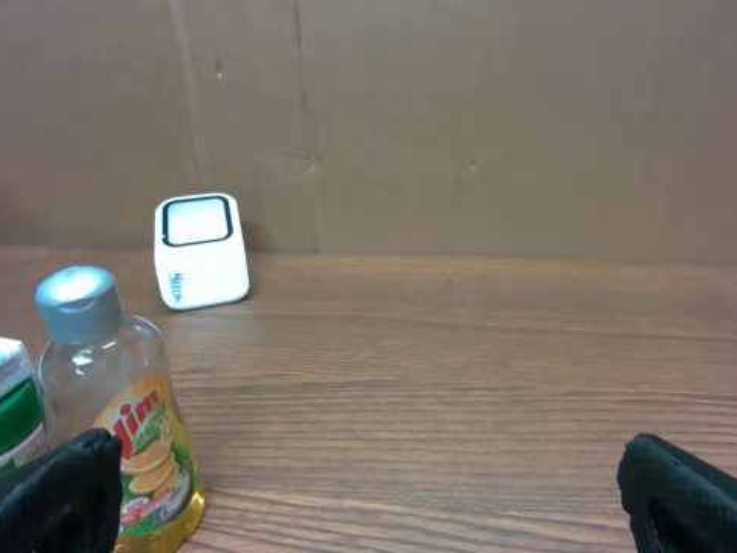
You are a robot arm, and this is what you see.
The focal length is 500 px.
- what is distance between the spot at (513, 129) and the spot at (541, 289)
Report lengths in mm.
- About 182 millimeters.
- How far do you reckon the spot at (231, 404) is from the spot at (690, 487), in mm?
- That's roughly 359 millimeters.
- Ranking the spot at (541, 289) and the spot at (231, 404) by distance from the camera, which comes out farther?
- the spot at (541, 289)
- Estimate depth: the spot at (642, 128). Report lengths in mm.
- The depth is 530 millimeters.
